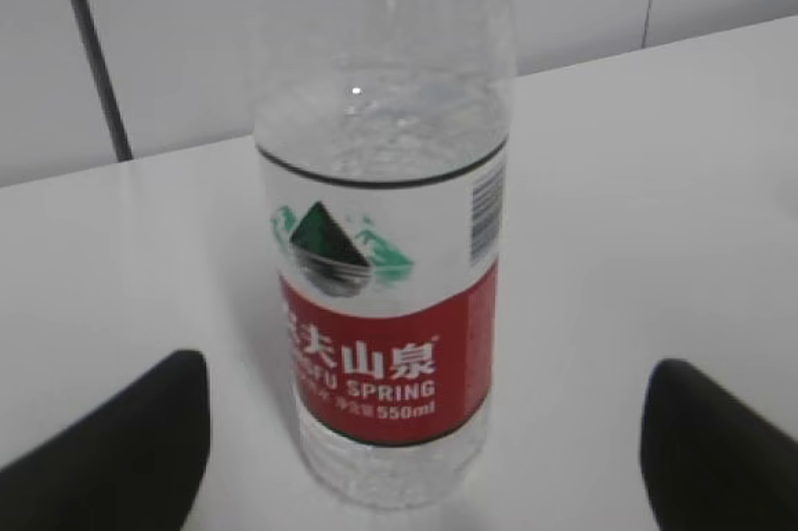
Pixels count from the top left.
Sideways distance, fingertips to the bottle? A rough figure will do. left 3 centimetres
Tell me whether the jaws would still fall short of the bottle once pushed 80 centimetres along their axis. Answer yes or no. no
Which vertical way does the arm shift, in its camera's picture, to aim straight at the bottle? up
